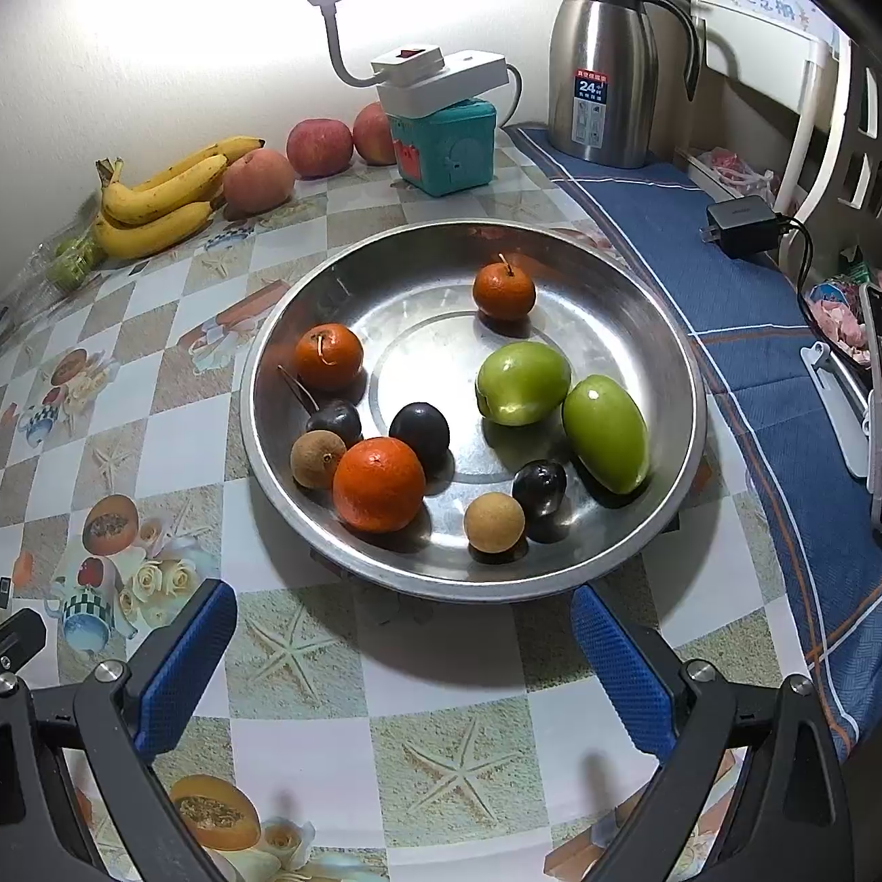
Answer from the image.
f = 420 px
Standing equally far from each, which of the steel bowl at column 401, row 286 or the tan round fruit at column 495, row 515 would call for the longer focal length to fill the shot?
Answer:
the tan round fruit
When resizing the outline of the tan round fruit at column 495, row 515 to match the steel bowl at column 401, row 286, would a scale factor above 1 be an error?
Answer:
no
